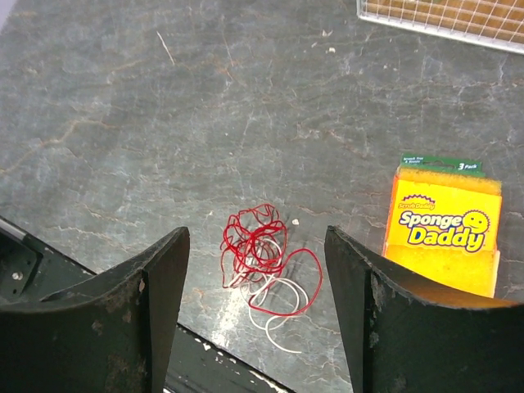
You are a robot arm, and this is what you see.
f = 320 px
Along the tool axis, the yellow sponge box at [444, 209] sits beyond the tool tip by 0.059 m.
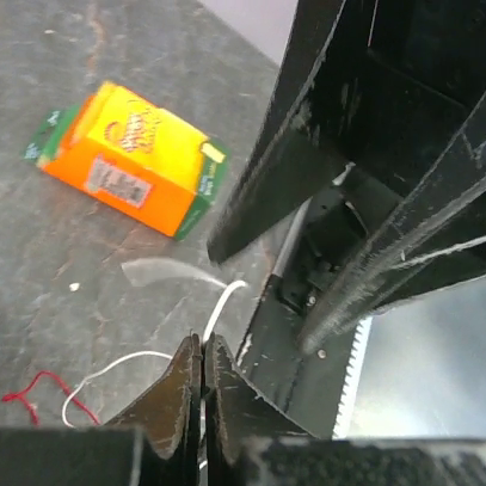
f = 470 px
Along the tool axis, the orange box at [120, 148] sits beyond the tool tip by 0.240 m.
